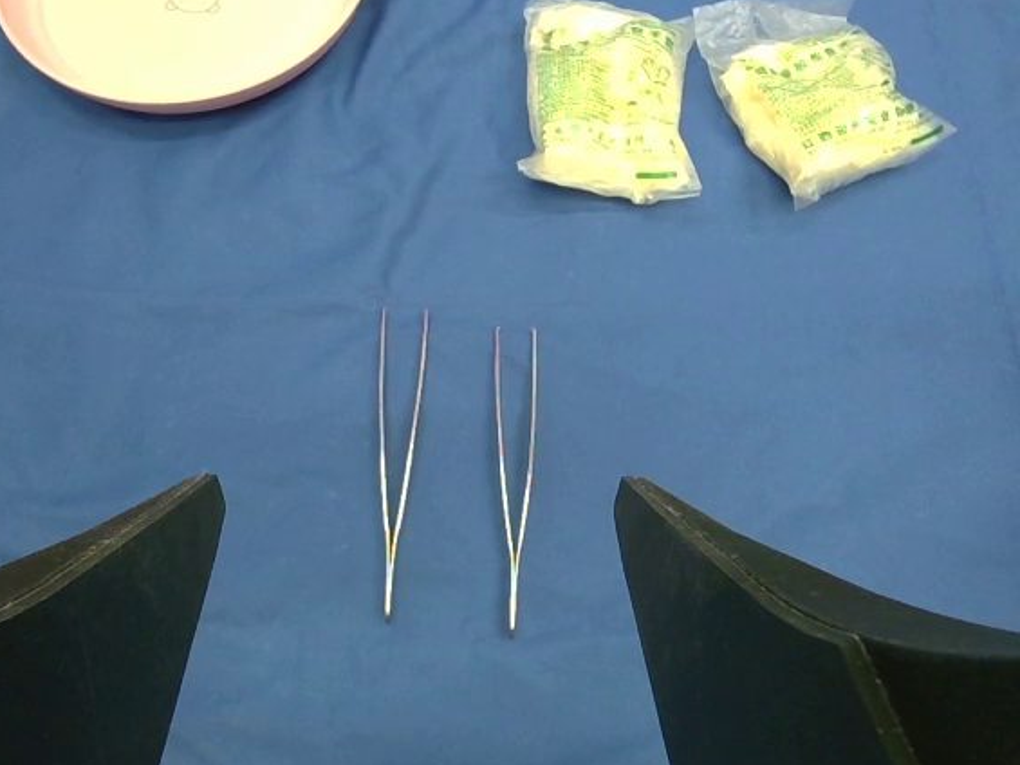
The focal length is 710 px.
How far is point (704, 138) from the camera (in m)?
0.358
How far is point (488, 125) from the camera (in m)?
0.361
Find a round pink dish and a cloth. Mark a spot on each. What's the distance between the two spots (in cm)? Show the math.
Round pink dish: pixel (156, 38), depth ≈ 38.4 cm
Cloth: pixel (123, 304), depth ≈ 33.2 cm
Offset in the image plane ≈ 15.4 cm
Depth offset = 38.4 - 33.2 = 5.2 cm
Total distance = √(offset in the image plane² + depth offset²) = √(15.4² + 5.2²) = 16.3 cm
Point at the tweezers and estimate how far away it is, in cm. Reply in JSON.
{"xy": [392, 533], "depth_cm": 29.7}
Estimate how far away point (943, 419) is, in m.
0.312
